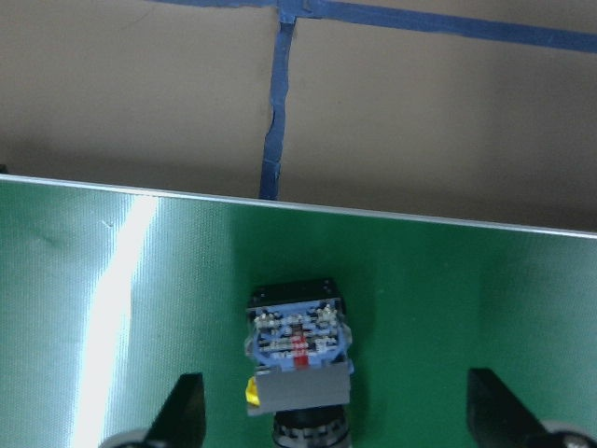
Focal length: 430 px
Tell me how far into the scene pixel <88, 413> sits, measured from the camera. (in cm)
Maybe 18.0 cm.
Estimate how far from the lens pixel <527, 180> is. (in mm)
The camera is 243 mm from pixel <527, 180>.
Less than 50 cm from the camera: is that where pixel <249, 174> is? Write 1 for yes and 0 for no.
1
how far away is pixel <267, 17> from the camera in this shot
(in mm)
231 mm or so.
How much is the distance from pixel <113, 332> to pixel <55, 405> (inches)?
I'd say 1.6 in.
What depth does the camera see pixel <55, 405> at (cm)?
I'd say 17.9 cm.
